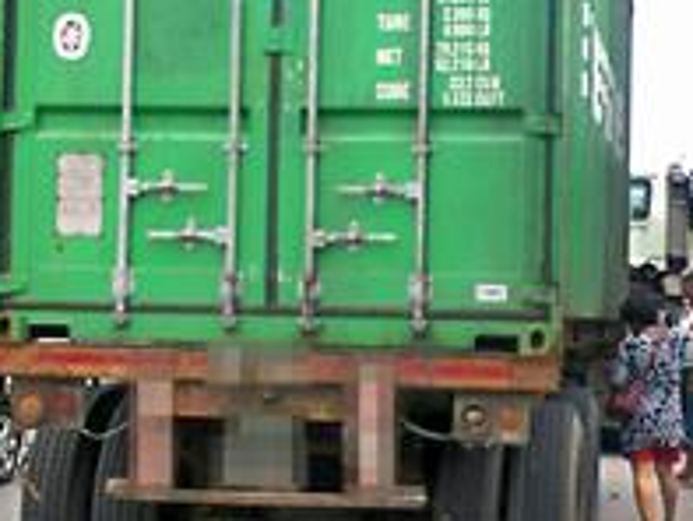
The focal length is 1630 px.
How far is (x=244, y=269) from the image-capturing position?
255 inches

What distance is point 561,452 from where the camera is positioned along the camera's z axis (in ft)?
22.2

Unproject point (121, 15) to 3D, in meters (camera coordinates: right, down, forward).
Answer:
(-0.89, -0.98, 6.59)

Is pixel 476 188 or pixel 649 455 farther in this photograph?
pixel 649 455

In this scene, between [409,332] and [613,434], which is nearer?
[409,332]

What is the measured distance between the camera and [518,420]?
620cm

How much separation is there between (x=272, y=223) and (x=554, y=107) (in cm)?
119

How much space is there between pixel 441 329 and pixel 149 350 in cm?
115

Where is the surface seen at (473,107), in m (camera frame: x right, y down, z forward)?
(0.49, -0.59, 6.28)

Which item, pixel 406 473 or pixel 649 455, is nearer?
pixel 406 473

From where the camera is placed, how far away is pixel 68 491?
7.18 meters

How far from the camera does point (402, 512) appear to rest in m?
6.78

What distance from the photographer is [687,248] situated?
23276mm

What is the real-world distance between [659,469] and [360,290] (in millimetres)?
4015

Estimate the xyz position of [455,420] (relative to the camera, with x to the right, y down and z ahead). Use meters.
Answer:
(0.42, 0.62, 6.30)

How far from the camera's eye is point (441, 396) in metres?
6.46

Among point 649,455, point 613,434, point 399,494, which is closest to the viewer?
point 399,494

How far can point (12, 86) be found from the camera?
22.0 feet

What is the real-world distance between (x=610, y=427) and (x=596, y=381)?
3.39 m

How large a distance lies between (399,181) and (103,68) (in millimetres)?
1292

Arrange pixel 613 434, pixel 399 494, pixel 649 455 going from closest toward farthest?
pixel 399 494 → pixel 649 455 → pixel 613 434

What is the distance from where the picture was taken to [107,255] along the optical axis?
660 centimetres

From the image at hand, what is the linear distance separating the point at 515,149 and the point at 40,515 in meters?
2.65
